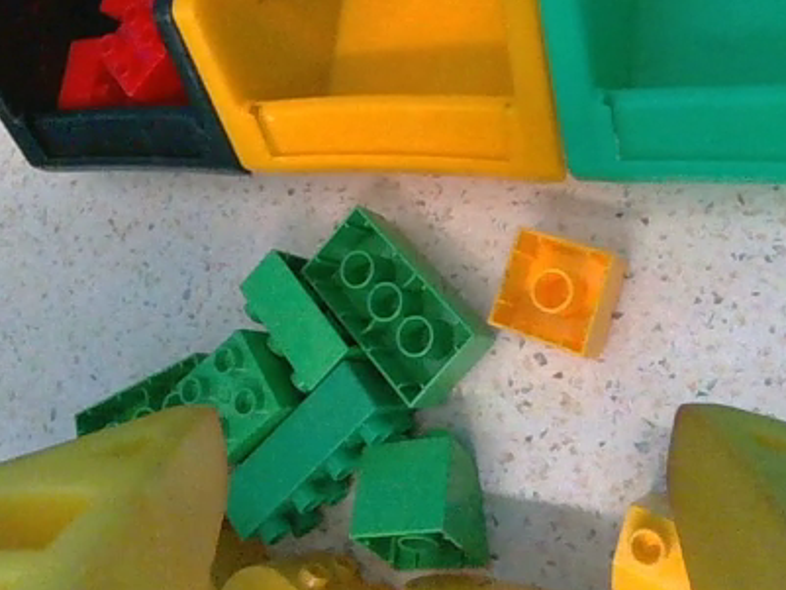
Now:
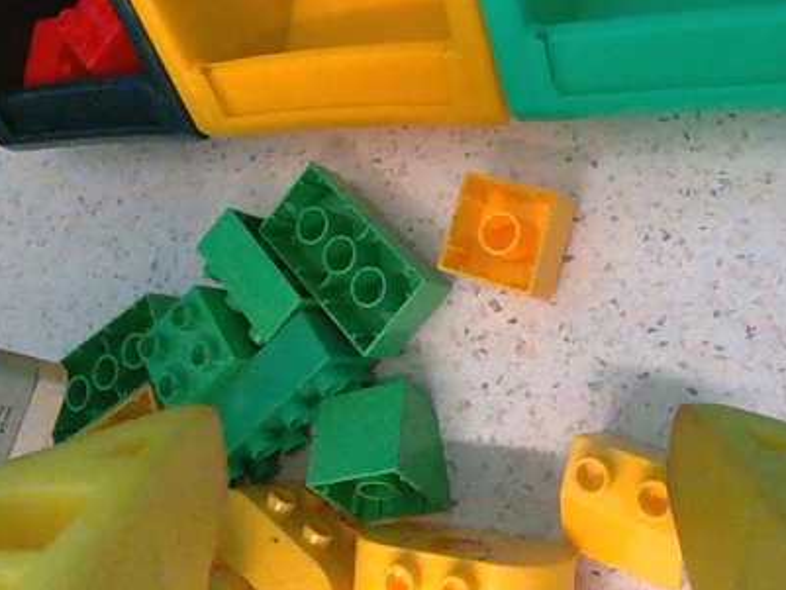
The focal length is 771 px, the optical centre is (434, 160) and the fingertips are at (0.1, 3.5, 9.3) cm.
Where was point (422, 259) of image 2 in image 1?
[469, 310]
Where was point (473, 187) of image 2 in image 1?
[525, 241]
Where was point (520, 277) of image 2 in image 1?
[570, 335]
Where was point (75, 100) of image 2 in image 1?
[113, 127]
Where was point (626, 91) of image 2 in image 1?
[691, 159]
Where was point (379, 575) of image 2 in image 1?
out of view
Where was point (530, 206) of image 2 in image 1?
[584, 265]
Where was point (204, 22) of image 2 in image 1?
[253, 58]
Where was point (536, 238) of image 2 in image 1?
[589, 298]
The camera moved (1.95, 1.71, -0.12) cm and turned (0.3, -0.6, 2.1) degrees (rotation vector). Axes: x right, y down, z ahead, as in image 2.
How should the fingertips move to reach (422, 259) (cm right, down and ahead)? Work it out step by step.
Match in image 1: (469, 310)
Lens distortion: small
Without the rotation = (469, 310) rotated by (-0.3, 0.6, -2.1) degrees = (483, 313)
Disparity in x = 483 - 422 = 61 px
Pixels from centre = 483 - 434 = 49 px
Depth = (focal length × move right - pixels from centre × move ahead) / disparity = (771 × 1.95 - 49 × (-0.12)) / 61 = (1503.45 - (-5.88)) / 61 = 1509.33 / 61 = 24.7 cm
Right of the camera = (x - centre x) × depth / focal length = (422 - 434) × 24.7 / 771 = -0.4 cm
Down from the camera = (y - centre y) × depth / focal length = (259 - 160) × 24.7 / 771 = 3.2 cm
Offset = (right, down, depth) - fingertips = (-0.4, 3.2, 24.7) - (0.1, 3.5, 9.3) = (-0.5, -0.3, 15.4) cm
Between the fingers? no
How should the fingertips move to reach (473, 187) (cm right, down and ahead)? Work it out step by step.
Match in image 1: (525, 241)
Lens distortion: small
Without the rotation = (525, 241) rotated by (-0.3, 0.6, -2.1) degrees = (536, 242)
Disparity in x = 536 - 473 = 63 px
Pixels from centre = 536 - 434 = 102 px
Depth = (focal length × move right - pixels from centre × move ahead) / disparity = (771 × 1.95 - 102 × (-0.12)) / 63 = (1503.45 - (-12.24)) / 63 = 1515.69 / 63 = 24.1 cm
Right of the camera = (x - centre x) × depth / focal length = (473 - 434) × 24.1 / 771 = 1.2 cm
Down from the camera = (y - centre y) × depth / focal length = (187 - 160) × 24.1 / 771 = 0.8 cm
Offset = (right, down, depth) - fingertips = (1.2, 0.8, 24.1) - (0.1, 3.5, 9.3) = (1.1, -2.7, 14.8) cm
Between the fingers? no
